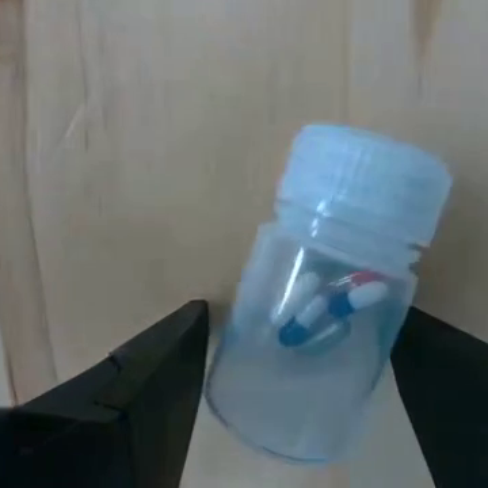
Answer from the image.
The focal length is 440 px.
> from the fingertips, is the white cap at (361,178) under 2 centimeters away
No.
